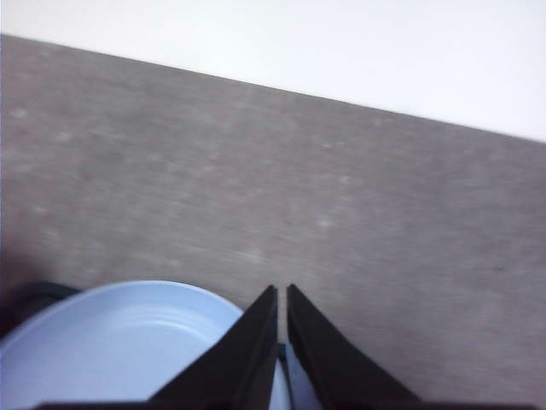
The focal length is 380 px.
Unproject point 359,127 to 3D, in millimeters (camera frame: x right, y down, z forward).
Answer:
(117, -113, 573)

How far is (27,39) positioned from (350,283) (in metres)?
0.662

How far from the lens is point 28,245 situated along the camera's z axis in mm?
355

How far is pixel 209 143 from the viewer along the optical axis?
0.501 m

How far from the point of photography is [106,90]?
55.9cm

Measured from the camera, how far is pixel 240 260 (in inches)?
14.62

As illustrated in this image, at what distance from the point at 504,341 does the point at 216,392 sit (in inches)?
14.14

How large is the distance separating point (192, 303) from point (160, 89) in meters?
0.388

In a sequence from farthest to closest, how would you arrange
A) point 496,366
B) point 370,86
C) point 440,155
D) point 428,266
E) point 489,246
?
point 370,86 > point 440,155 > point 489,246 > point 428,266 > point 496,366

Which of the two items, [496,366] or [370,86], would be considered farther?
[370,86]

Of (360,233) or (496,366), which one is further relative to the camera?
(360,233)

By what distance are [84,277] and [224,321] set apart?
0.137 metres

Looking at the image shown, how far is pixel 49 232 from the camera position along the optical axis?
0.368 metres

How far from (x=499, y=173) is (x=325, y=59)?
0.295 m

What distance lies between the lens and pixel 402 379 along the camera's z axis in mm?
308

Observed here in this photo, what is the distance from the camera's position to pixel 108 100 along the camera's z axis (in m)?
0.542

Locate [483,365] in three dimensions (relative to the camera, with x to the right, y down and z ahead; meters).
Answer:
(0.170, 0.135, 0.326)

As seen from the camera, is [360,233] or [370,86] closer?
[360,233]

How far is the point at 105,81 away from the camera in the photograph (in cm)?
57.8

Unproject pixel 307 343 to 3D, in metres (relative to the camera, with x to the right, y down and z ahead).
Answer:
(0.006, 0.031, 0.085)

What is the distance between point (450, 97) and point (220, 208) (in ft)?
1.294

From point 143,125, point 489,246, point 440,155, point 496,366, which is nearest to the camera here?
point 496,366

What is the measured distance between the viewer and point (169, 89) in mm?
585
